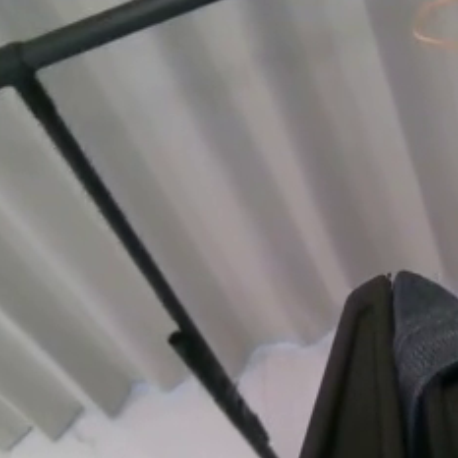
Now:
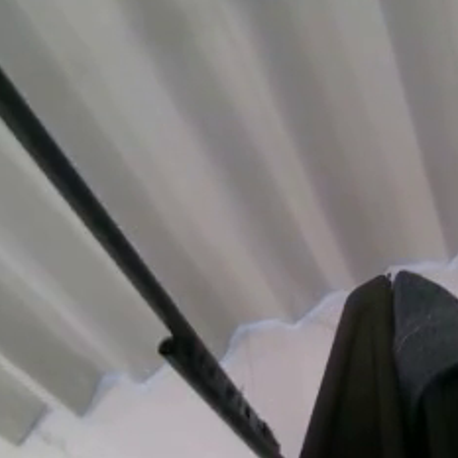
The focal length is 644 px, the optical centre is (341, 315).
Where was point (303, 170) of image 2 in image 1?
[317, 210]
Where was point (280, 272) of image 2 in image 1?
[295, 300]
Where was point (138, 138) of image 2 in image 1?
[177, 176]
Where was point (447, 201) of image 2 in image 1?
[447, 244]
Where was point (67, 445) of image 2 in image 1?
[97, 443]
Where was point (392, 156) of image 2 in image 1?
[397, 202]
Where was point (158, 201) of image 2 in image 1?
[191, 230]
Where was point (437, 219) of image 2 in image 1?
[438, 260]
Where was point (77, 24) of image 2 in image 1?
[133, 82]
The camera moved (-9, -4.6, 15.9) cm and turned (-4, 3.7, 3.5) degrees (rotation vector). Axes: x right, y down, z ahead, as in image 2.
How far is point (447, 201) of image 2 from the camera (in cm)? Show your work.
Match in image 1: (447, 244)
Lens distortion: small
Corrected for the turn = (447, 244) rotated by (4, -3.7, -3.5) degrees = (400, 194)
Disparity in x = 400 - 447 = -47 px
Pixels from centre = 400 - 341 = 59 px
Depth = (focal length · move right - pixels from centre · move ahead) / disparity = (644 · (-9) - 59 · 15.9) / (-47) = (-5796 - 938.1) / (-47) = -6734.1 / (-47) = 143.3 cm
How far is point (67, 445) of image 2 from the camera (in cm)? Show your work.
Match in image 1: (97, 443)
Lens distortion: small
Corrected for the turn = (97, 443) rotated by (4, -3.7, -3.5) degrees = (59, 416)
Disparity in y = 416 - 445 = -29 px
Pixels from centre = 416 - 315 = 101 px
Depth = (focal length · move down - pixels from centre · move ahead) / disparity = (644 · (-4.6) - 101 · 15.9) / (-29) = (-2962.4 - 1605.9) / (-29) = -4568.3 / (-29) = 157.5 cm
